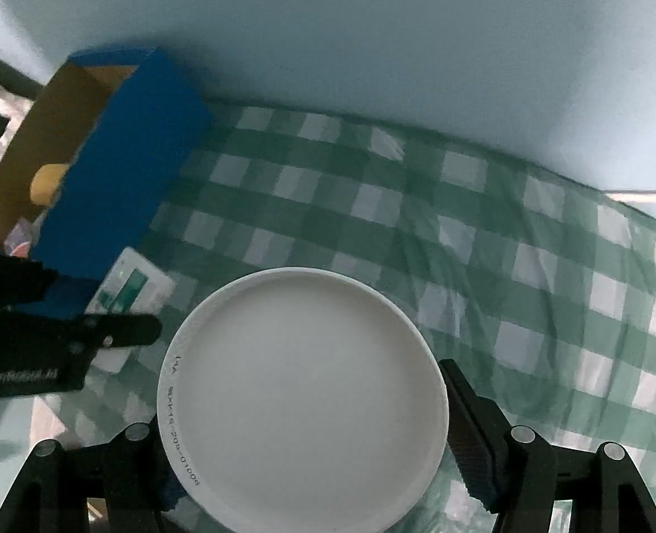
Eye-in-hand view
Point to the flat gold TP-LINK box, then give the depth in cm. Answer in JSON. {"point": null, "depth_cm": null}
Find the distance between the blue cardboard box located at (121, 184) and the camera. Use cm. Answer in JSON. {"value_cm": 25.8}
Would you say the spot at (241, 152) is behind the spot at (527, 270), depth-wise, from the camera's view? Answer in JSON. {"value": true}
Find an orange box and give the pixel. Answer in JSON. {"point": null}
